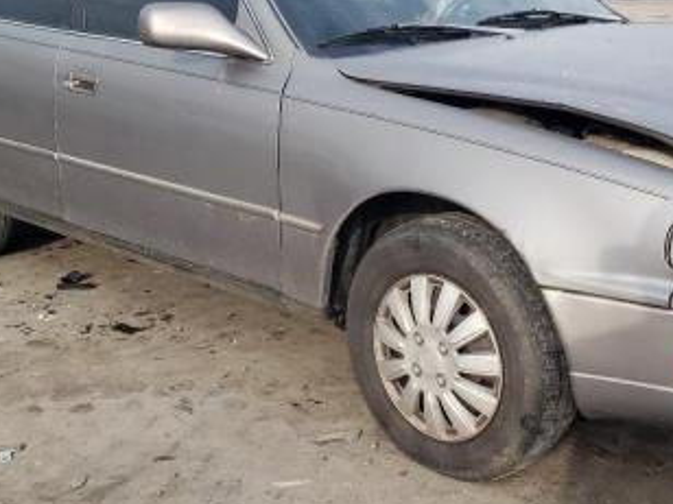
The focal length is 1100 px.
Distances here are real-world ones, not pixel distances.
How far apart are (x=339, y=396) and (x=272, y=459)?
453 millimetres

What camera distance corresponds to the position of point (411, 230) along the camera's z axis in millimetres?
3077

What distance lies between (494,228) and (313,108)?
0.73 meters

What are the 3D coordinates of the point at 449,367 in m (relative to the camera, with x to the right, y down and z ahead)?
(0.31, 0.32, 3.06)

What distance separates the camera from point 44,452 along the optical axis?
3.47 m

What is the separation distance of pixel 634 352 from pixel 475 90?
2.74 ft

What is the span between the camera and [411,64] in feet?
10.6

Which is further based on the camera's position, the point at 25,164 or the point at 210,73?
the point at 25,164

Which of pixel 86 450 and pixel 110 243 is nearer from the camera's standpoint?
pixel 86 450

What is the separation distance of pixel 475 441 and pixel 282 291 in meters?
0.84

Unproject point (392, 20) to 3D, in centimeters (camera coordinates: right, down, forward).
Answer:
(18, -77, 362)

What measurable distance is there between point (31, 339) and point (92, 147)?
799 millimetres

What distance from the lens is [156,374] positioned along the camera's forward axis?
157 inches

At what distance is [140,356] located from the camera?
163 inches

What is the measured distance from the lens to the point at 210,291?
15.7 ft

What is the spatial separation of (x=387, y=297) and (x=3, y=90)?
210cm

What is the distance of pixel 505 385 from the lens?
2917 millimetres

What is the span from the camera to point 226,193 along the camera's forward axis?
11.8 ft

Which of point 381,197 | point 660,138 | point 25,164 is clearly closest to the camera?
point 660,138

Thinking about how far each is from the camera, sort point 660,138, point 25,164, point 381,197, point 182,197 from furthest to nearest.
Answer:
point 25,164, point 182,197, point 381,197, point 660,138

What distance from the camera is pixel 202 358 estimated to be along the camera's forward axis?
410 cm

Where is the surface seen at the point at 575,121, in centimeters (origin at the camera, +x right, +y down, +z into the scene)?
(64, -35, 288)
